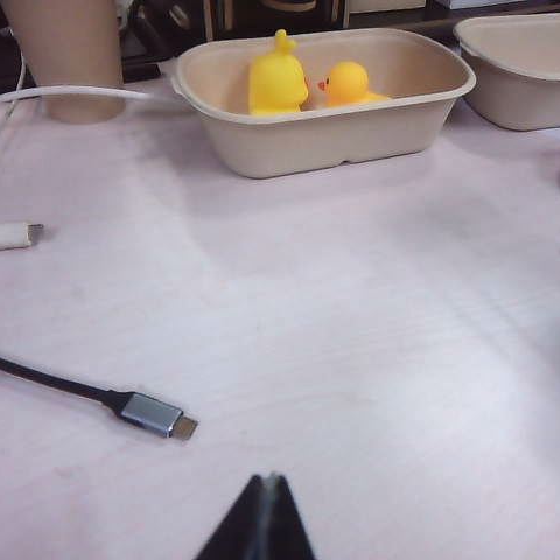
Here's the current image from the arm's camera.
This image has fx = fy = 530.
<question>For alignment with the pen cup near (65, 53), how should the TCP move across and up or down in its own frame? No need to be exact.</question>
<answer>It's 15 cm left and 4 cm up in the gripper's frame.</answer>
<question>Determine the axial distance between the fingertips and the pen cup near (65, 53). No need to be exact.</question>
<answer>Close to 29 cm.</answer>
